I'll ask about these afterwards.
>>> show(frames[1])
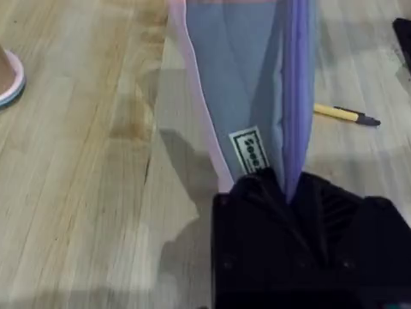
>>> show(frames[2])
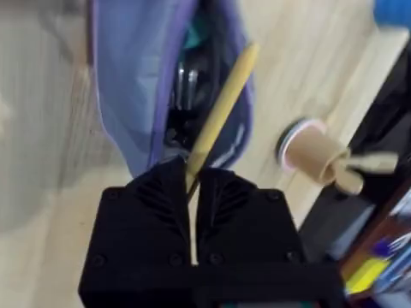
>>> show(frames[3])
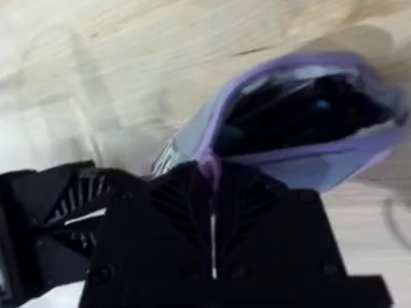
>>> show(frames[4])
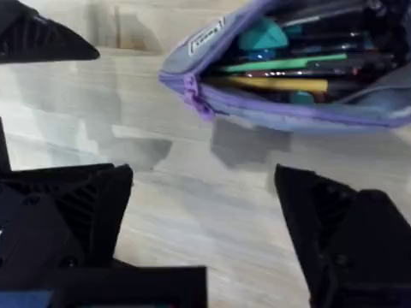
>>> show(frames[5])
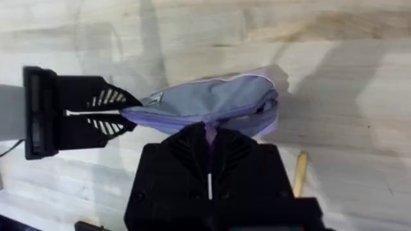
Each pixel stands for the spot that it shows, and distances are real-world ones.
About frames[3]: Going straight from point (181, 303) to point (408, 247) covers twenty-five centimetres.
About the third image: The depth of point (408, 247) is twenty-eight centimetres.
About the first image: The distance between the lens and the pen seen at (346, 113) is forty centimetres.
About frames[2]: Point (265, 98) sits thirty-eight centimetres from the camera.
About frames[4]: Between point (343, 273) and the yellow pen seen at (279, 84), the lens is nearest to point (343, 273).
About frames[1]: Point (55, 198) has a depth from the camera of twenty-nine centimetres.
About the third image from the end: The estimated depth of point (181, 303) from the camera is ten centimetres.
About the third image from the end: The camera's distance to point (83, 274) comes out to twenty-eight centimetres.
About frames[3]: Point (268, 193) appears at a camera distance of fifteen centimetres.
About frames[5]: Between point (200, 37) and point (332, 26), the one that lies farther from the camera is point (200, 37).
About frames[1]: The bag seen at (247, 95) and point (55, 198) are twenty-one centimetres apart.
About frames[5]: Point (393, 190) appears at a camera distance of twenty-nine centimetres.
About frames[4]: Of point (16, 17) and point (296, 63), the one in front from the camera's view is point (16, 17).
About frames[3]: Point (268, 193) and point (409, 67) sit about seventeen centimetres from each other.
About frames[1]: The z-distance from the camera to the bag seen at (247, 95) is seventeen centimetres.
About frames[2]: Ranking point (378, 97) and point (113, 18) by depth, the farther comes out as point (378, 97).
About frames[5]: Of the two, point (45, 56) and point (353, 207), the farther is point (45, 56).
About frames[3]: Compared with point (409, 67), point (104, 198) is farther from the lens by four centimetres.
